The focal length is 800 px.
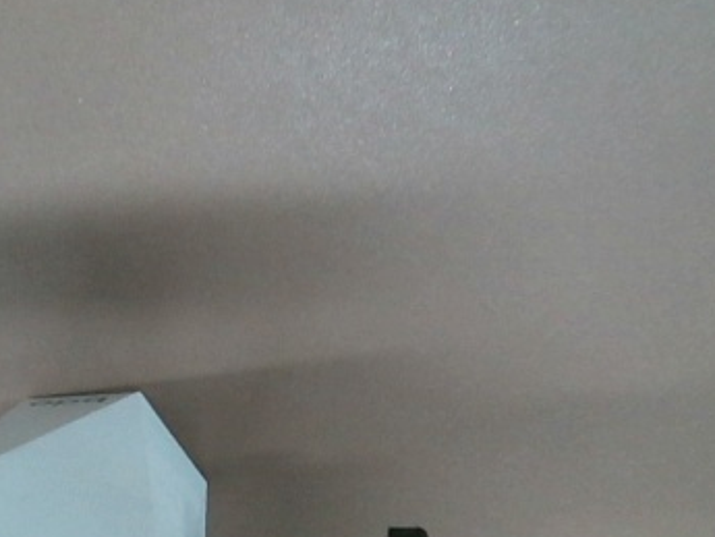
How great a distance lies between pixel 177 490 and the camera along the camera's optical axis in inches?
7.55

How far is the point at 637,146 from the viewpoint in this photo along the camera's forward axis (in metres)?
0.21

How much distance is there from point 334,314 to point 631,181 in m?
0.08

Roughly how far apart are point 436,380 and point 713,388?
75 millimetres

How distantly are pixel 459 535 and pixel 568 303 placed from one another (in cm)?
7.1

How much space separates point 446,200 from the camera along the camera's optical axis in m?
0.21

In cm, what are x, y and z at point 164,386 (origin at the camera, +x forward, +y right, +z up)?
(21.1, -5.2, -3.2)

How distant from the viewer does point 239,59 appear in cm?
20.0

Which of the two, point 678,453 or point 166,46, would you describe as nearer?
point 166,46

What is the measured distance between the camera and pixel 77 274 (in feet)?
0.67

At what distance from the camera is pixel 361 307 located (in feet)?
0.70

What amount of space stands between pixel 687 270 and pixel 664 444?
4.8cm

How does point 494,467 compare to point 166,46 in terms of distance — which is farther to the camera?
point 494,467

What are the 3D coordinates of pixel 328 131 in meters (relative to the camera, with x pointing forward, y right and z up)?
(0.205, -0.008, 0.035)

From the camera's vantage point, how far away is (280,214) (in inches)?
8.14

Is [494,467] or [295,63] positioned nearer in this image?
[295,63]

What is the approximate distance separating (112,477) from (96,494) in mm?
11

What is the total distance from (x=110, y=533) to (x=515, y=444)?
0.380ft

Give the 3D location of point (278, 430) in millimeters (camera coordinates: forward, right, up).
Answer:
(215, -22, -44)

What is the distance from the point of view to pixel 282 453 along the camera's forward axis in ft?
0.71

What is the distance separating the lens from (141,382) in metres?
0.21
